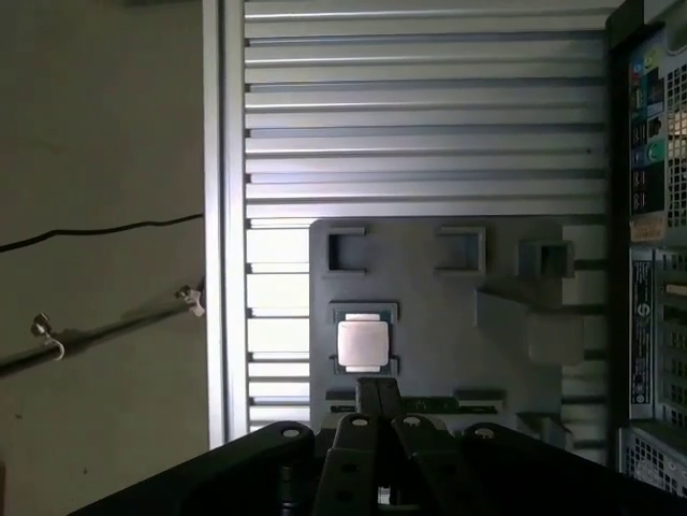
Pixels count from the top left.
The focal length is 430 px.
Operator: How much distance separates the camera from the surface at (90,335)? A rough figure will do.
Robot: The camera is 52 centimetres from the surface at (90,335).
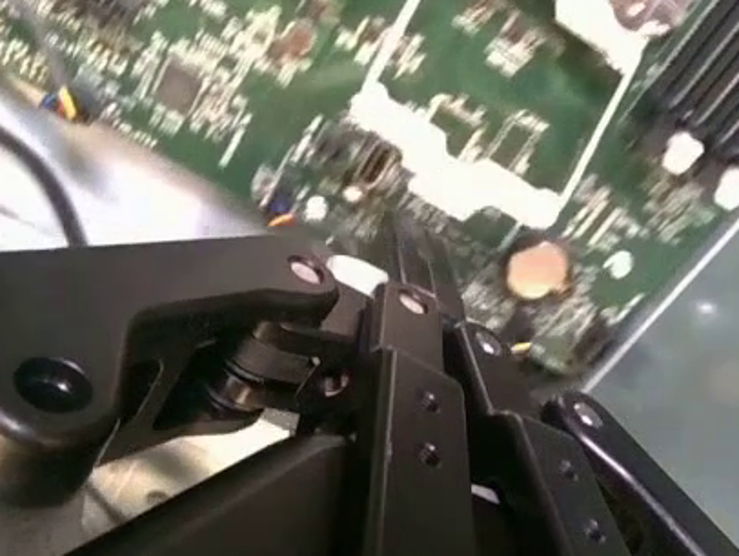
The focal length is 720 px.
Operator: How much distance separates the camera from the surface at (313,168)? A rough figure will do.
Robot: The camera is 22 centimetres from the surface at (313,168).
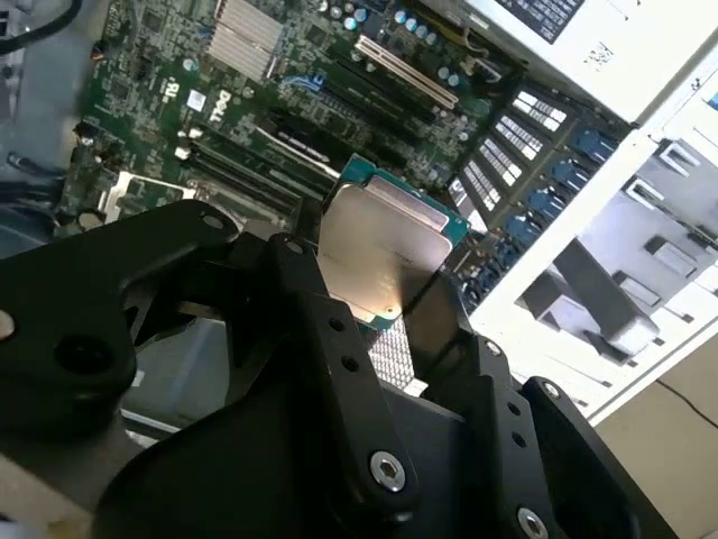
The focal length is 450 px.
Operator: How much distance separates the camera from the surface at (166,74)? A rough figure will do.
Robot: The camera is 34 centimetres from the surface at (166,74).
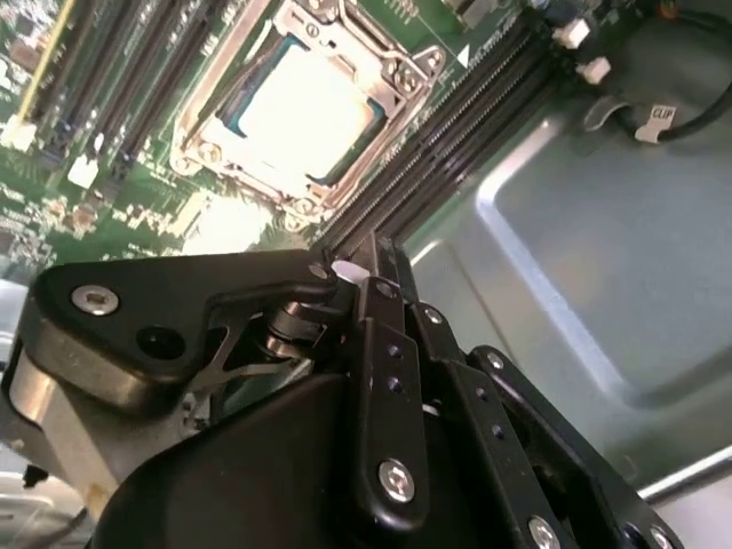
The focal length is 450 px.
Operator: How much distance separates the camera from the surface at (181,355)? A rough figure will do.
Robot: The camera is 7 centimetres from the surface at (181,355).
